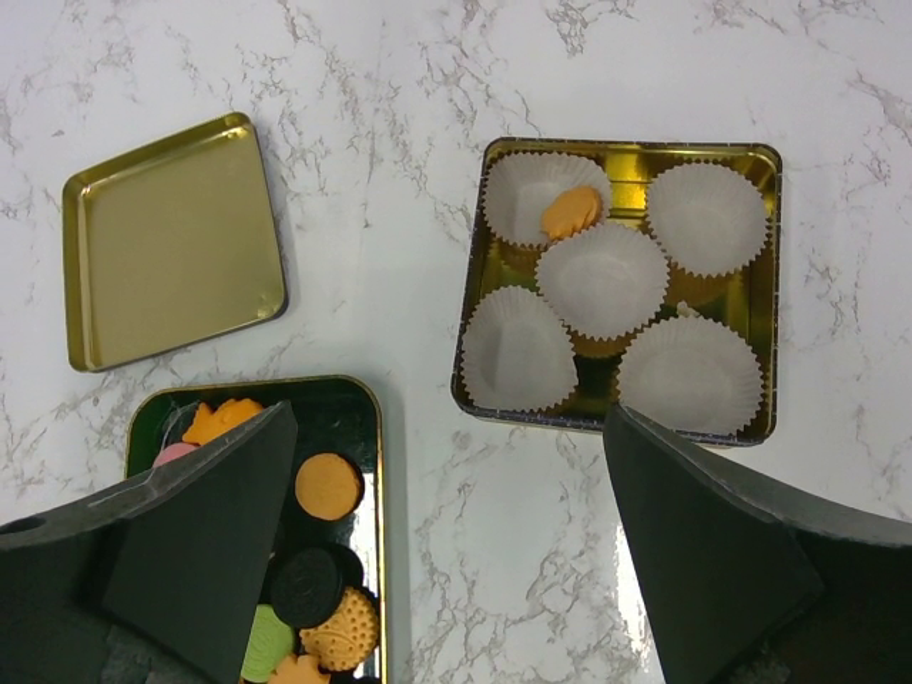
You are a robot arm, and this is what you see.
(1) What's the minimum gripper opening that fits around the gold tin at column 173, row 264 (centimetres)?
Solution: 17.4 cm.
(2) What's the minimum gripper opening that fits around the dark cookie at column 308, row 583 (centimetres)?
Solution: 4.7 cm.
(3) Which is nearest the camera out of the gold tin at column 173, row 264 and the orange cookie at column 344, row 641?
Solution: The orange cookie.
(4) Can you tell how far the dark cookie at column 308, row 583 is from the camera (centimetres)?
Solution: 33.2 cm.
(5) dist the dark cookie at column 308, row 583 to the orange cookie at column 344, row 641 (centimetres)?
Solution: 4.0 cm.
